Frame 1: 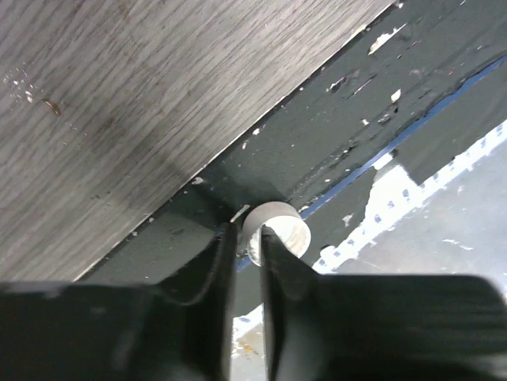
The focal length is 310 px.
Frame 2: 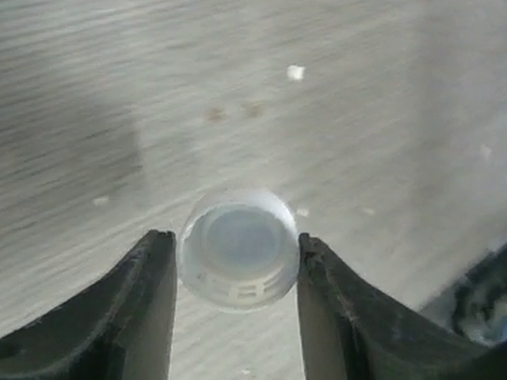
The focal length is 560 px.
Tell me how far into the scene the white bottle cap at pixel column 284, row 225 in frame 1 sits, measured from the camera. 14.9 cm
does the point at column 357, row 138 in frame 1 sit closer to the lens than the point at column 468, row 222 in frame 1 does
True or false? true
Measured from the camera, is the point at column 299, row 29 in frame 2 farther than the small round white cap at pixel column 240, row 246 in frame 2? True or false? true
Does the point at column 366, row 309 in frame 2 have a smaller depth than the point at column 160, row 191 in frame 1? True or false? true
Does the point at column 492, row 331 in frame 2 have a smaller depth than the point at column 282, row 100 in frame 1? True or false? false
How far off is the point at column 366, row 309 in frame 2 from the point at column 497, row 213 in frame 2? 33.3 cm
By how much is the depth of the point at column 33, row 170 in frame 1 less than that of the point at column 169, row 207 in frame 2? 8.0 cm
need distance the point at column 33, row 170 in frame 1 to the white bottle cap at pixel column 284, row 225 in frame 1 10.2 cm
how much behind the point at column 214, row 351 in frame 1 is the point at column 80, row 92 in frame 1 2.5 cm
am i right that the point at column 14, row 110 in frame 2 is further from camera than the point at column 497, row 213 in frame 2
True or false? false
